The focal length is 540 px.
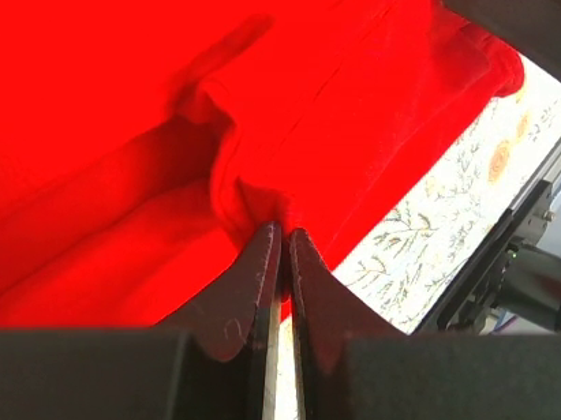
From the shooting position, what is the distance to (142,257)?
0.521 feet

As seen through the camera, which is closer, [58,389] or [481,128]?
[58,389]

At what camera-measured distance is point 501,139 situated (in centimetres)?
39.0

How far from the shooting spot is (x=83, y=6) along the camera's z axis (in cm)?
13.1

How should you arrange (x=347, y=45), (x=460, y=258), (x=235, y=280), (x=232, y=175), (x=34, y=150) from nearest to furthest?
(x=235, y=280)
(x=34, y=150)
(x=232, y=175)
(x=347, y=45)
(x=460, y=258)

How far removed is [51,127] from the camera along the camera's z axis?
137 mm

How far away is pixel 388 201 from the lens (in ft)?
0.887

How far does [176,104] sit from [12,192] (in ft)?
0.171

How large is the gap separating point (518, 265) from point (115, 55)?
412 millimetres

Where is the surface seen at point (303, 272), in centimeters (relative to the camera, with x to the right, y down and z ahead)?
(0.5, 1.2, 10.6)

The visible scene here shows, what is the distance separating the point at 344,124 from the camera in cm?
18.4

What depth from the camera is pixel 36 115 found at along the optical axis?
133 millimetres

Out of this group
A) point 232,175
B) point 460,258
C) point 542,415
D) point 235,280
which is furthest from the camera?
point 460,258

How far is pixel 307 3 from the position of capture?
0.180m

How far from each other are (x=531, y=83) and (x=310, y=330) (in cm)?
38.7

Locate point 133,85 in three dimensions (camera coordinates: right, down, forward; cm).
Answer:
(-4.1, -3.5, 14.8)

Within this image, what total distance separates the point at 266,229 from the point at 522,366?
0.104 m

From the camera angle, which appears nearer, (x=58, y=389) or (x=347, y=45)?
(x=58, y=389)

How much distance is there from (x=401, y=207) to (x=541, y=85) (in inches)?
7.81

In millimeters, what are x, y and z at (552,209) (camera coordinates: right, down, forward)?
(286, -1, 558)

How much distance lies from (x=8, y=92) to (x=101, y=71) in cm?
2.4

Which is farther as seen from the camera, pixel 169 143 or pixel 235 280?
pixel 169 143

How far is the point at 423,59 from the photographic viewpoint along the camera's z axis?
213 mm
